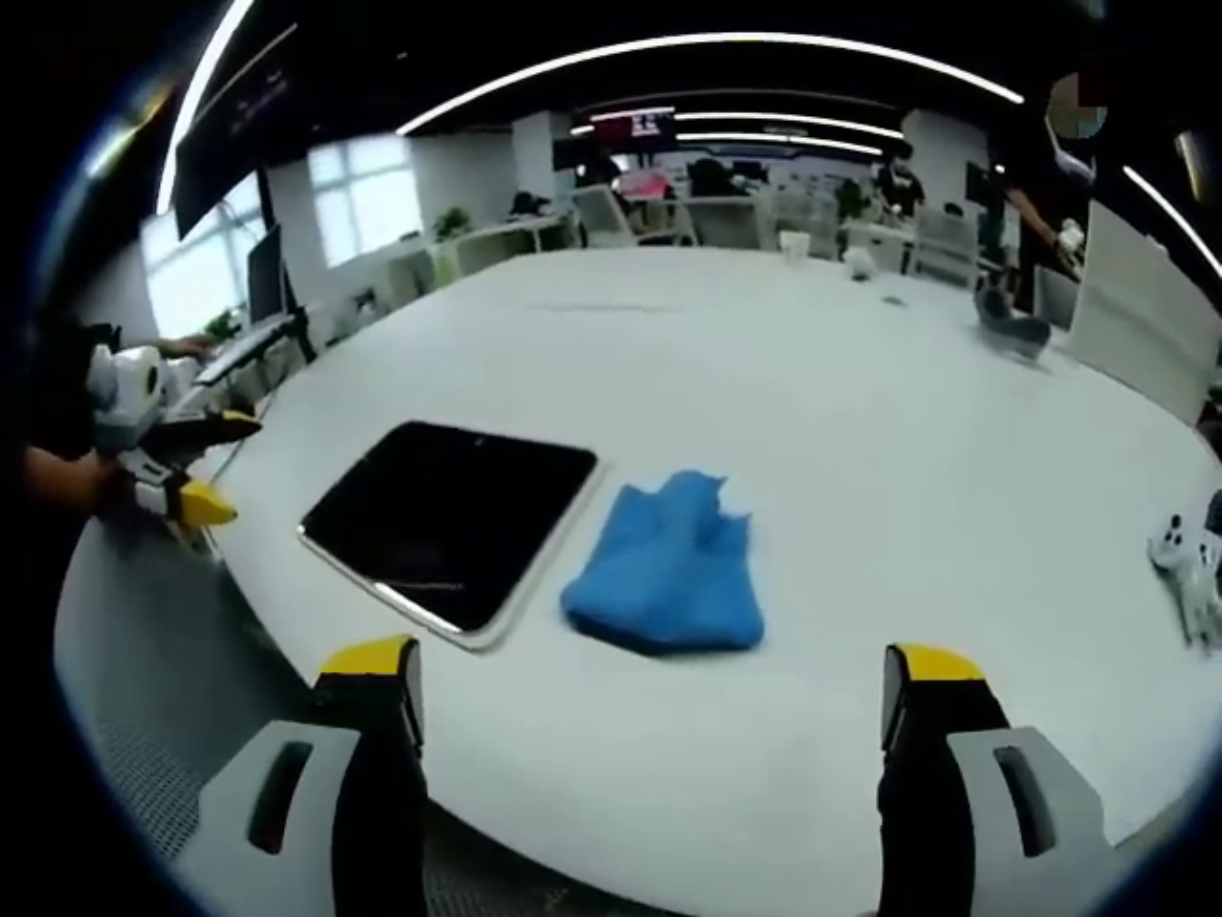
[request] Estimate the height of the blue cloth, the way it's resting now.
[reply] 24 millimeters
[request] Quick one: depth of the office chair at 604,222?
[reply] 1973 millimeters
